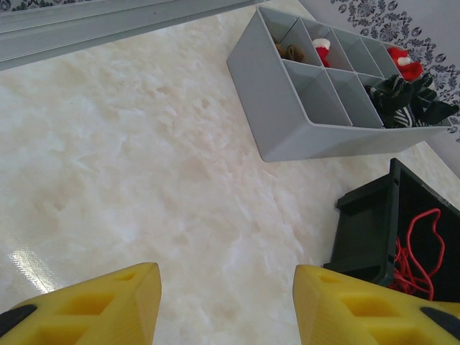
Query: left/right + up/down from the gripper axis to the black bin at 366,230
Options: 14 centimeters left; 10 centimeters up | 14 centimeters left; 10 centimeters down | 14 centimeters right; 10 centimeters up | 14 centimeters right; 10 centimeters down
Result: 14 centimeters right; 10 centimeters down
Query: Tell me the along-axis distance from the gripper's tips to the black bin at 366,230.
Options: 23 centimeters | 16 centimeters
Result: 16 centimeters
